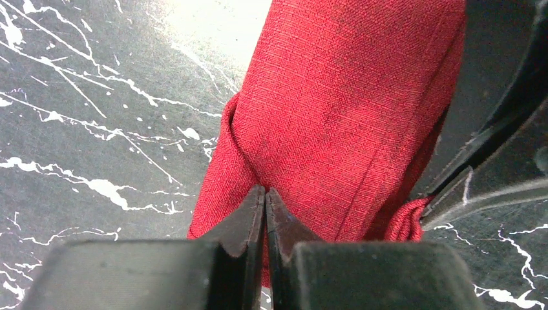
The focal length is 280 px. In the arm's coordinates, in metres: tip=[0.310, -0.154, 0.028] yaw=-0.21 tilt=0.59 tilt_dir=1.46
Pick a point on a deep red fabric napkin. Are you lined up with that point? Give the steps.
Deep red fabric napkin: at (331, 119)
Where the gripper would land: (266, 180)
Offset right in the image ≈ 0.034 m
Offset up in the image ≈ 0.038 m
Image right, in the arm's axes = (cos(yaw), sin(yaw)) = (cos(-0.21), sin(-0.21)) = (0.978, -0.208)
Image up, in the arm's axes = (-sin(yaw), cos(yaw)) = (0.208, 0.978)
Move = offset right * image right + offset up * image up = 0.034 * (0.978, -0.208) + 0.038 * (0.208, 0.978) = (0.041, 0.030) m
Target = tip + move = (0.310, -0.154) + (0.041, 0.030) = (0.351, -0.124) m
Length of the move = sqrt(0.041^2 + 0.030^2) = 0.051 m
Lined up (within 0.02 m)? 0.051 >= 0.02, so no
